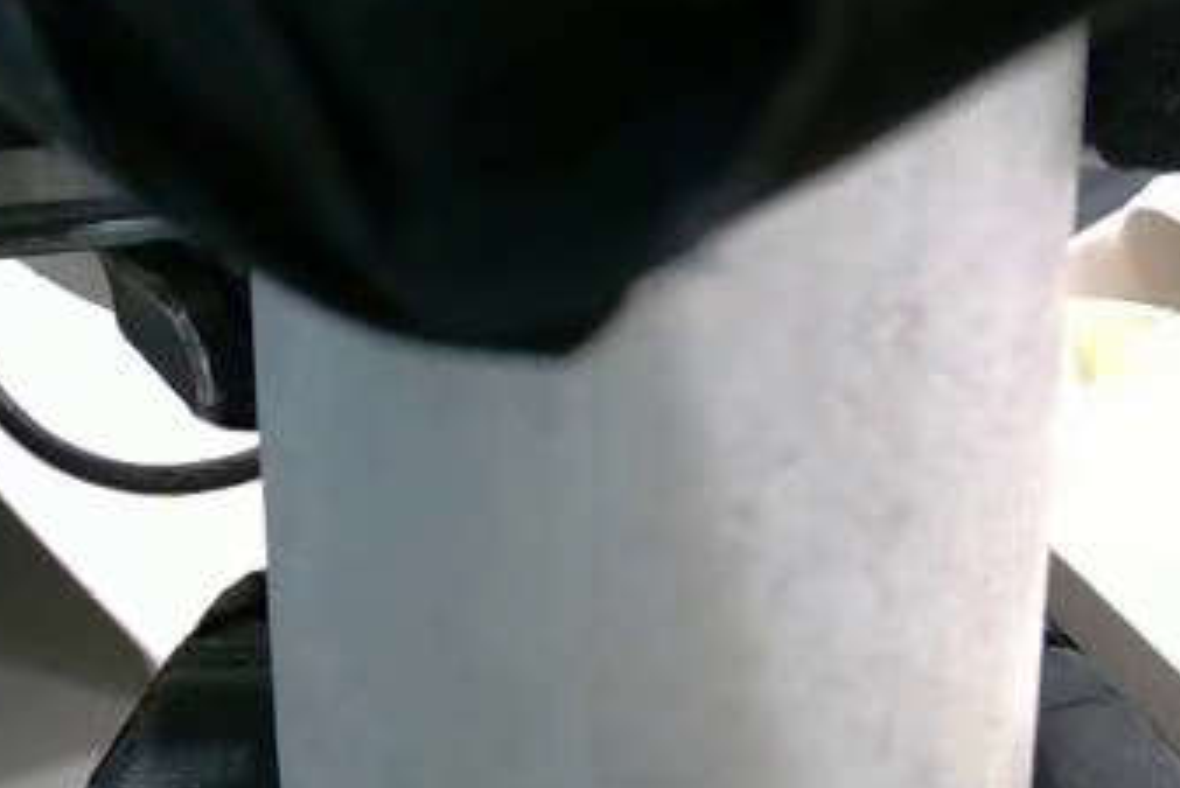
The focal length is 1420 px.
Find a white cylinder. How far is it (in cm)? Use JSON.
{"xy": [663, 614], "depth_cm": 5.5}
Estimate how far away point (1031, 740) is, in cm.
6.4
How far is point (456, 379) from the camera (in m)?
0.055
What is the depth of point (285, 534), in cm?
6.4
